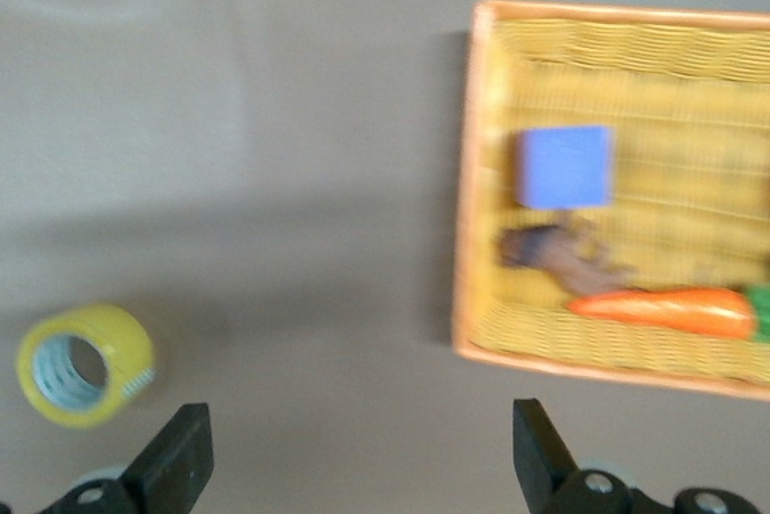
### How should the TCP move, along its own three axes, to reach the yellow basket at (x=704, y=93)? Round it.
Right: 0.27 meters, up: 0.14 meters, forward: 0.28 meters

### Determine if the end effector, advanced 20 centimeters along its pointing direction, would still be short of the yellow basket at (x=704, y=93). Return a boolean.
True

